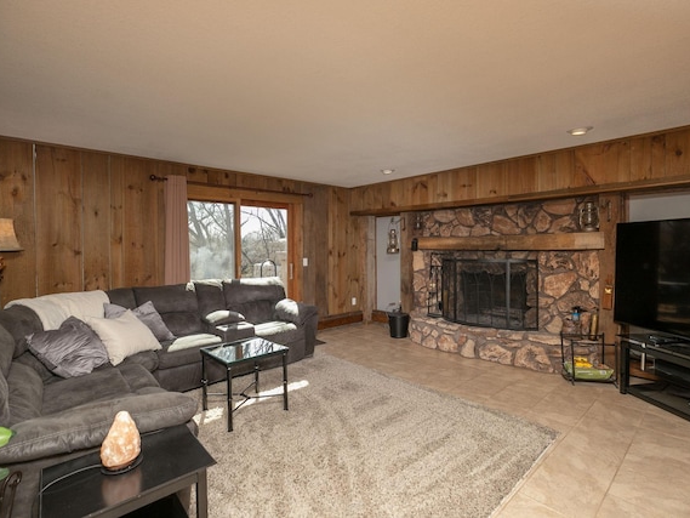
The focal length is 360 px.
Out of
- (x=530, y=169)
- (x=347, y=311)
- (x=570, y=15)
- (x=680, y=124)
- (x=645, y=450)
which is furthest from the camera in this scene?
(x=347, y=311)

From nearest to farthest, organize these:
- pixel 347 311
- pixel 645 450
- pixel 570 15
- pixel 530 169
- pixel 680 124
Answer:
pixel 570 15 → pixel 645 450 → pixel 680 124 → pixel 530 169 → pixel 347 311

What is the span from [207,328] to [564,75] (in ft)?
12.8

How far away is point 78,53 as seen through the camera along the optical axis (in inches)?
77.6

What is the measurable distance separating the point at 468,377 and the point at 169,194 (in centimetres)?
396

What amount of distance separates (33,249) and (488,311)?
5.09m

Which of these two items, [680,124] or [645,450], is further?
[680,124]

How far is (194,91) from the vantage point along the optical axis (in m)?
2.43

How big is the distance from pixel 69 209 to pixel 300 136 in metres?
2.58

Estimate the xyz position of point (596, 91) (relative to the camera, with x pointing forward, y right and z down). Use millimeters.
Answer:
(2379, 1665, -1109)

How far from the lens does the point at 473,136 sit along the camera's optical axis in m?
3.36

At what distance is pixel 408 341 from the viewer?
526 cm

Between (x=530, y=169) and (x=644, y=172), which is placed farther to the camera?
(x=530, y=169)

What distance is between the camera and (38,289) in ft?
12.3

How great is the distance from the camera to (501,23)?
167 cm

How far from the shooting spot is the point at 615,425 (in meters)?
2.72

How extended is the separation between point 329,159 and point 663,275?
344cm

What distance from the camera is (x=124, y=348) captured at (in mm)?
2974

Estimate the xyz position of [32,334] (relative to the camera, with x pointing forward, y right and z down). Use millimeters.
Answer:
(2667, -2241, 540)

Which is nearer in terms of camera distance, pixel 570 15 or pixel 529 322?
pixel 570 15

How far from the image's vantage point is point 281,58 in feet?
6.52

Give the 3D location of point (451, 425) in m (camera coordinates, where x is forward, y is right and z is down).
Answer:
(2.73, 0.81, 1.25)

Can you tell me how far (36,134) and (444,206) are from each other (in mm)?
4537
